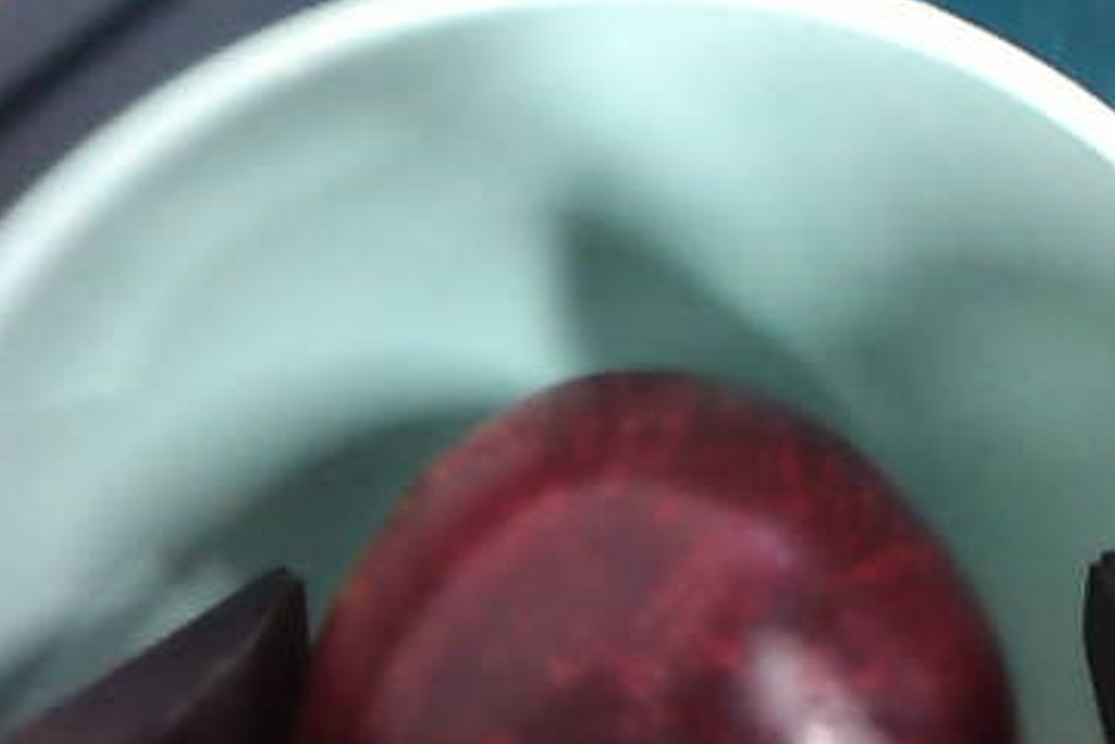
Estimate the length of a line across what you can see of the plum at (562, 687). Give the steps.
True span: about 5.4 cm
Edge pixels: (308, 687), (1009, 687)
Span in the image = 1009 - 308 = 701 px
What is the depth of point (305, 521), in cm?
14.8
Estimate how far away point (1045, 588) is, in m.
0.145
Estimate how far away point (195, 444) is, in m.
0.130
